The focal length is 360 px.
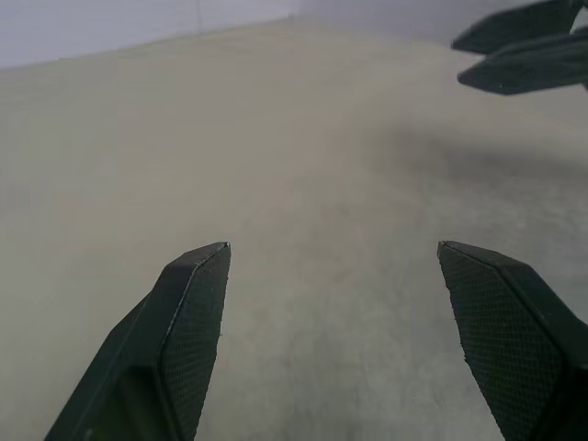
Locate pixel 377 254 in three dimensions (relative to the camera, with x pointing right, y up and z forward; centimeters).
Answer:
(5.1, -1.9, 21.9)

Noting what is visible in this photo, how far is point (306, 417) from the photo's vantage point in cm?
14.7

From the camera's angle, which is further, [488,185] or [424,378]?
[488,185]

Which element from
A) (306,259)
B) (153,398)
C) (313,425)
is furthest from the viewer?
(306,259)

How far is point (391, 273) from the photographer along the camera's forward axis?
0.682 feet

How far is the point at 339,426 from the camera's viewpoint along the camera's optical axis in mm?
144

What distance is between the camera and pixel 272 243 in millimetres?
226

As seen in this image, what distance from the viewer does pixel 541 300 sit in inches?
2.61

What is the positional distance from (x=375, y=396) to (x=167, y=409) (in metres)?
0.117

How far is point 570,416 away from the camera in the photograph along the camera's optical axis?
0.186 feet

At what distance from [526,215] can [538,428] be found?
225mm

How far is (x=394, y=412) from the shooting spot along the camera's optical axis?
0.150 meters

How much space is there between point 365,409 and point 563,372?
10.9 centimetres

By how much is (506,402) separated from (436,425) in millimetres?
91

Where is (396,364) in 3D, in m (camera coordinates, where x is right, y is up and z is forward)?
(0.048, -0.065, 0.166)

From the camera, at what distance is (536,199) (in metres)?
0.261

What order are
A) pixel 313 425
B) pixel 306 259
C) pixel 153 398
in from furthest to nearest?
pixel 306 259, pixel 313 425, pixel 153 398

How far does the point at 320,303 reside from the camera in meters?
0.192

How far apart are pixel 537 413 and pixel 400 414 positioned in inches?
3.88

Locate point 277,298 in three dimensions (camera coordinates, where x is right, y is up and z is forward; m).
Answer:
(-0.009, -0.040, 0.195)

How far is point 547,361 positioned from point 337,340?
121mm

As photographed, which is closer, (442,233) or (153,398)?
(153,398)

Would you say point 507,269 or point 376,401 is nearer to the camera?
point 507,269
